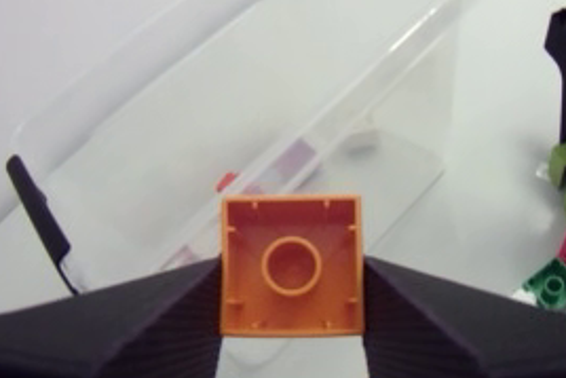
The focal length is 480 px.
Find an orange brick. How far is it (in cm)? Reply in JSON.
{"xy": [292, 262], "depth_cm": 10.5}
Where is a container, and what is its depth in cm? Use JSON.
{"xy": [163, 72], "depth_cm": 34.1}
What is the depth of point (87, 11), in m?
0.511
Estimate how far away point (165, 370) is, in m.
0.061
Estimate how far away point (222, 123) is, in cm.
38.9
